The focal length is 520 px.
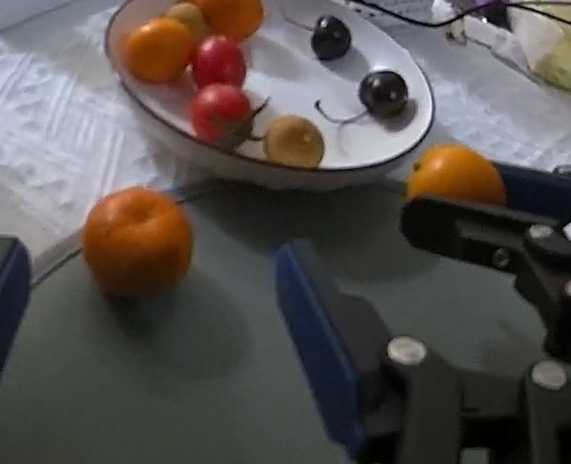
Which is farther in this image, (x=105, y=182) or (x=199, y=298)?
(x=105, y=182)

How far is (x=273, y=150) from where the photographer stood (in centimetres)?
21.5

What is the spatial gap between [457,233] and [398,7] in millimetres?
270

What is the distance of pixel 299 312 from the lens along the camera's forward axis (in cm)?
10.9

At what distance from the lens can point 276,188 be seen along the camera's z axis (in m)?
0.21

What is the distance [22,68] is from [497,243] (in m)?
0.24

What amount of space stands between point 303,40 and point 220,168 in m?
0.15

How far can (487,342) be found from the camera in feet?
0.68

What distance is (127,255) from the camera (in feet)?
0.50

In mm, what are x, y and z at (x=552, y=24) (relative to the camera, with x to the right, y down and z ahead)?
(229, -149, 357)

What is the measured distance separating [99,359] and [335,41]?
22.2 centimetres

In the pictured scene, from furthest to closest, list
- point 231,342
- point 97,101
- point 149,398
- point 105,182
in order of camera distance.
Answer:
point 97,101, point 105,182, point 231,342, point 149,398

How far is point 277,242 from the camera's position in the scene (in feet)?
0.69

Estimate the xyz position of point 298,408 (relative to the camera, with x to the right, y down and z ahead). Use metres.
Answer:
(0.007, 0.060, 0.169)

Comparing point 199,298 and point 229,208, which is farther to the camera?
point 229,208

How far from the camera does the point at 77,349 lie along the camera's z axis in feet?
0.52

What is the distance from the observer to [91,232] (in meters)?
0.15

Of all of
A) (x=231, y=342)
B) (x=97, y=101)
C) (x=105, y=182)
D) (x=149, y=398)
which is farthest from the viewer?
(x=97, y=101)

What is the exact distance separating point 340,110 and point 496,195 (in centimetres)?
12.5

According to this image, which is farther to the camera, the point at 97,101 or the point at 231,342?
the point at 97,101

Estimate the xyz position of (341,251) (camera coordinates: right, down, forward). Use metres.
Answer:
(0.024, 0.009, 0.218)

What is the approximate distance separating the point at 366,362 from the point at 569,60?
1.286 feet

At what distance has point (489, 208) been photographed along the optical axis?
14.6 cm
